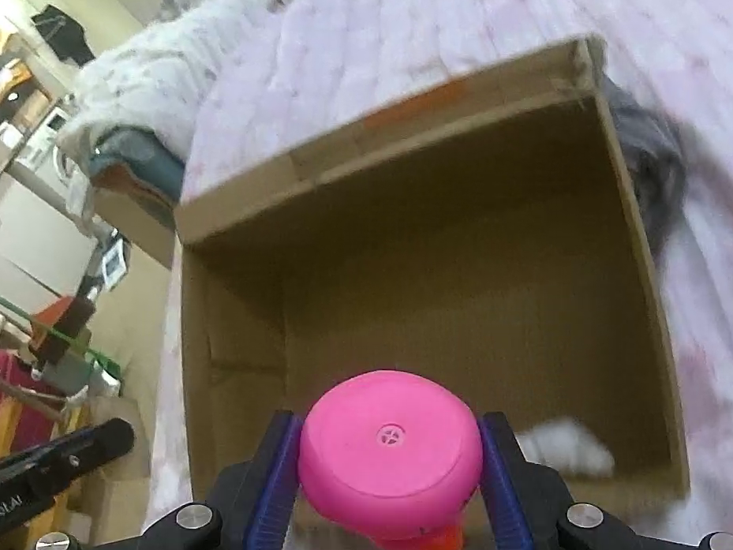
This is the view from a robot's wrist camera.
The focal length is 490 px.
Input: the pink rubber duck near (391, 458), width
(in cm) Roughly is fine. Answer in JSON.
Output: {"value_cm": 4}
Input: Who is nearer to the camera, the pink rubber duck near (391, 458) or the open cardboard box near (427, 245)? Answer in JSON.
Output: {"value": "pink rubber duck"}
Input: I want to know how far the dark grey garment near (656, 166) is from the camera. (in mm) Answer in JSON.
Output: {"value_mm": 265}
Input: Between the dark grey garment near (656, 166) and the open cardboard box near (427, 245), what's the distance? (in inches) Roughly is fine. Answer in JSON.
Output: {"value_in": 6}
